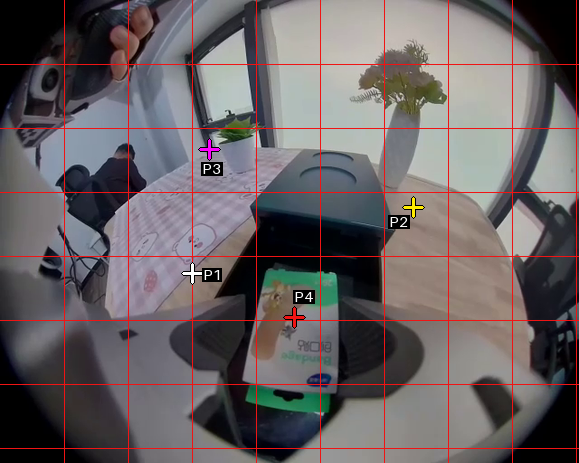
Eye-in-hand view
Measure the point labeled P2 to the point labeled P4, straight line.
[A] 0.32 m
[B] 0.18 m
A
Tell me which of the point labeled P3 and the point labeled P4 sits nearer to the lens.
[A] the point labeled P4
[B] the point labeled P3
A
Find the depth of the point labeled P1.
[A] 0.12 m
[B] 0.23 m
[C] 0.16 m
C
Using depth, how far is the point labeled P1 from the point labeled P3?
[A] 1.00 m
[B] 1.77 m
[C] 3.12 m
B
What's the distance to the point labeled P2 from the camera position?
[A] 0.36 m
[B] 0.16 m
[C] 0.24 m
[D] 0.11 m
C
